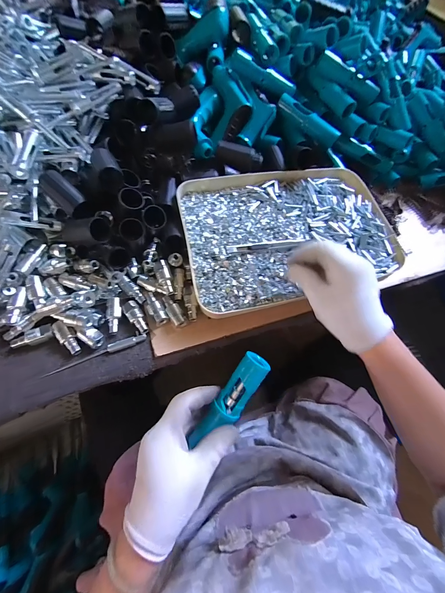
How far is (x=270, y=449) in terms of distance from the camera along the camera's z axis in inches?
16.52

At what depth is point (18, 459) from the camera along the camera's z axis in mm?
737

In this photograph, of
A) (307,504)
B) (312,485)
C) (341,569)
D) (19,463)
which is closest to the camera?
(341,569)

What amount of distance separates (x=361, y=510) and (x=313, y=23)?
84.4cm

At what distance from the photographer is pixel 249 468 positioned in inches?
15.17

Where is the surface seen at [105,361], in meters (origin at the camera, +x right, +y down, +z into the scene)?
(-0.159, 0.088, 0.356)

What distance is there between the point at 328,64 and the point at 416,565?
66.8cm

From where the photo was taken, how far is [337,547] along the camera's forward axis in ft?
0.70

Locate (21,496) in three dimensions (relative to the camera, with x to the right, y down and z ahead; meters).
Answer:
(-0.541, 0.538, 0.703)

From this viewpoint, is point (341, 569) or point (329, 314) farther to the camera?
point (329, 314)

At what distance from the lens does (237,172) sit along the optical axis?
1.436 ft

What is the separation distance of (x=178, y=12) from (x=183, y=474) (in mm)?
660

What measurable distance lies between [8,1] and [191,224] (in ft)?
2.25

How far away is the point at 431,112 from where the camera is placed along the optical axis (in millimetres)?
512

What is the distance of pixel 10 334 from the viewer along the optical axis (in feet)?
1.16

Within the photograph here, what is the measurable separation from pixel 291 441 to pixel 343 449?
0.299 feet

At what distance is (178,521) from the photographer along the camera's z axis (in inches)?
8.92

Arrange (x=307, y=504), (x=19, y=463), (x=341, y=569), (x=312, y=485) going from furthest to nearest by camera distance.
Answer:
(x=19, y=463), (x=312, y=485), (x=307, y=504), (x=341, y=569)

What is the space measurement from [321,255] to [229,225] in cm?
16.2

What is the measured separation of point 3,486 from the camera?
721 mm

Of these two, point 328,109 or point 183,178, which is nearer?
point 183,178

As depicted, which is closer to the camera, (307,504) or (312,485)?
(307,504)

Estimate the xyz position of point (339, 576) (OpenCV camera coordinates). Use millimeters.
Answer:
(88, 211, 197)
